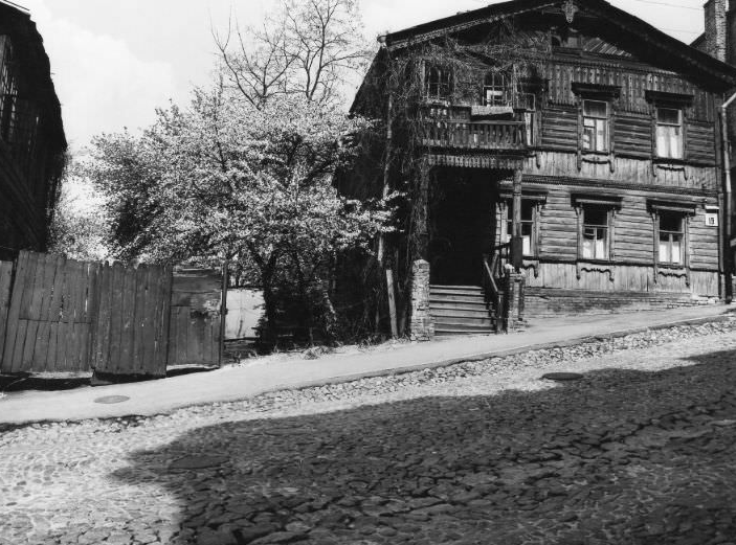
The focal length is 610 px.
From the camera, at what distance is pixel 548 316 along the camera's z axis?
18.4m

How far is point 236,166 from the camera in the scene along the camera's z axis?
1711cm

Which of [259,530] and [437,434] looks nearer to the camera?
[259,530]

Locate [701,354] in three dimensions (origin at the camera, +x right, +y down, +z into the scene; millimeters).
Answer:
(6034, 1475, 10820)

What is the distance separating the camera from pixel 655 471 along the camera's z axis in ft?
17.1

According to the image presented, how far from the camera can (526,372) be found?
10646mm

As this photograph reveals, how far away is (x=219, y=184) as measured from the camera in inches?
670

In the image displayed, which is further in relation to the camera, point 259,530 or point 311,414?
point 311,414

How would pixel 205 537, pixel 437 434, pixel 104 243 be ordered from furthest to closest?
1. pixel 104 243
2. pixel 437 434
3. pixel 205 537

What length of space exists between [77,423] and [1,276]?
12.3ft

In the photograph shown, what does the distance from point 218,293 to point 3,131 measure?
6.91 m

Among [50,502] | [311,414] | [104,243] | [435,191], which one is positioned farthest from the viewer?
[104,243]

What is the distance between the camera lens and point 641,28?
20094 mm

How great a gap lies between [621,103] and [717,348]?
11560 mm

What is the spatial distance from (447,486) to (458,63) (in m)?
15.0

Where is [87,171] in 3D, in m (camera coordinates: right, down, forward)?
(-10.98, -3.99, 24.12)

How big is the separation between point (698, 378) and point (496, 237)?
10136 millimetres

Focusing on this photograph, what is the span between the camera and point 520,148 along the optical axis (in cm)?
1577

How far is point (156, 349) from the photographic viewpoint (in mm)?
11437

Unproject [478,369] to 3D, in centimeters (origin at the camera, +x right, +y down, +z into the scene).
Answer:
(205, 179, 1119)

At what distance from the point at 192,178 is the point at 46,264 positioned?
719 centimetres

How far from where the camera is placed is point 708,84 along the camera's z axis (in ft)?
68.0

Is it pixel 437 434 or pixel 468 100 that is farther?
pixel 468 100
